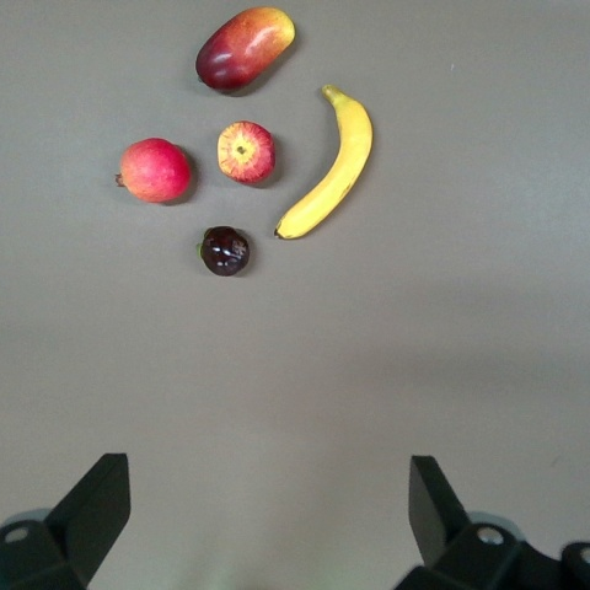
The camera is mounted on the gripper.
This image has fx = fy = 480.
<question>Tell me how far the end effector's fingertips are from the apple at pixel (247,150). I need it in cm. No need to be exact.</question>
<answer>44 cm</answer>
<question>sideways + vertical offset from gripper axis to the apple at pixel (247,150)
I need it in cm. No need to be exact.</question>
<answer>Left: 5 cm, up: 20 cm</answer>
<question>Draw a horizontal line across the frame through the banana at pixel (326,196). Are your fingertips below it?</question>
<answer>Yes</answer>
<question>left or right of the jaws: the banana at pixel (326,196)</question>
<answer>Right</answer>
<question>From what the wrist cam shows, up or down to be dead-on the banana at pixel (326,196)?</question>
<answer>Up</answer>
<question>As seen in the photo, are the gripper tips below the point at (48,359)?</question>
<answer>Yes</answer>
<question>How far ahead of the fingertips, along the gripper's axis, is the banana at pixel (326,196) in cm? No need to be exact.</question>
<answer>42 cm</answer>
